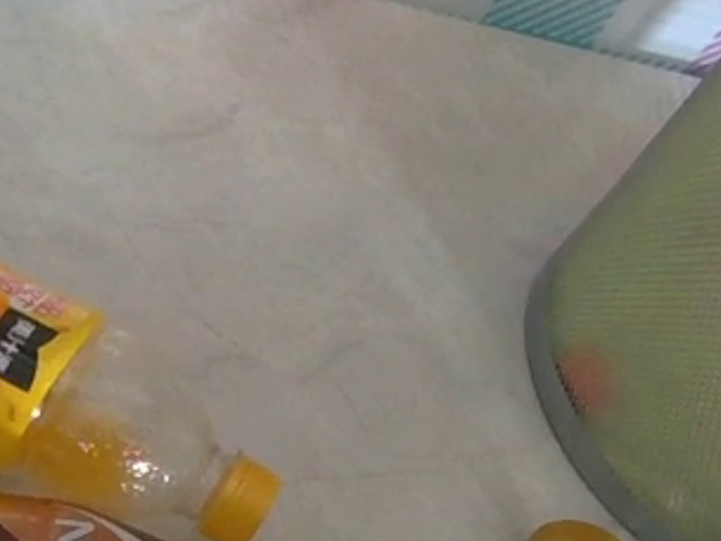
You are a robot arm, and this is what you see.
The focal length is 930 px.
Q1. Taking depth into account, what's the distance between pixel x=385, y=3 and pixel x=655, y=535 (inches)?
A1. The estimated distance from pixel x=655, y=535 to pixel x=385, y=3 is 13.6 inches.

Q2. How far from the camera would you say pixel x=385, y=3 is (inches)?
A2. From the viewpoint of this photo, pixel x=385, y=3 is 23.0 inches away.

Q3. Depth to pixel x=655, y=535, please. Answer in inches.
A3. The picture puts pixel x=655, y=535 at a depth of 16.2 inches.

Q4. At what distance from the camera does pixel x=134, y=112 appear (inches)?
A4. From the look of it, pixel x=134, y=112 is 17.4 inches from the camera.

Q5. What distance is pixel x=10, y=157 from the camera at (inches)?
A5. In camera coordinates, pixel x=10, y=157 has a depth of 15.5 inches.

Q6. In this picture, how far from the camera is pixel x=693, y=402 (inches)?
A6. The estimated depth of pixel x=693, y=402 from the camera is 14.8 inches.

